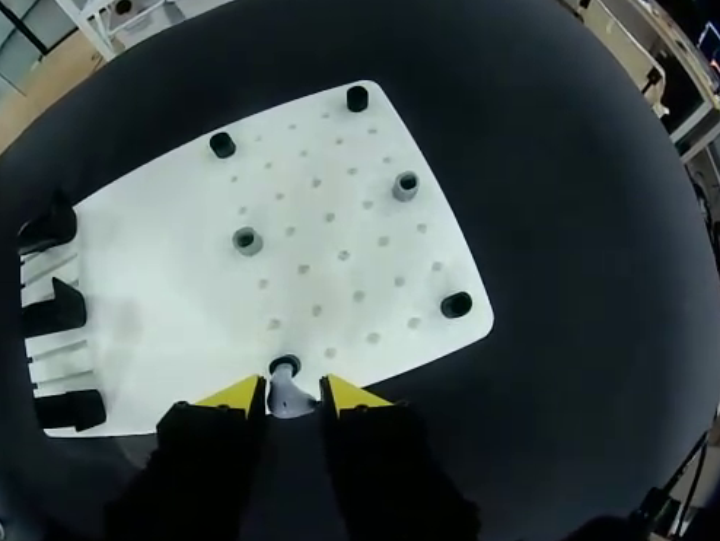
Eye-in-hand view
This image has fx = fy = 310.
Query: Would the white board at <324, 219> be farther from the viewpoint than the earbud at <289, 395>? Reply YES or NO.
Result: YES
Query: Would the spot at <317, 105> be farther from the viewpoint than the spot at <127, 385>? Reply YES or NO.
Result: YES
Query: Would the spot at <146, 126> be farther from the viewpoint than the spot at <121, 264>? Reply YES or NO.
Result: YES
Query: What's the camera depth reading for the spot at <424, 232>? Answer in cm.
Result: 14.7
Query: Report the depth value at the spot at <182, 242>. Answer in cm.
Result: 14.0
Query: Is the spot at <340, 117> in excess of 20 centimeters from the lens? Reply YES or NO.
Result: NO
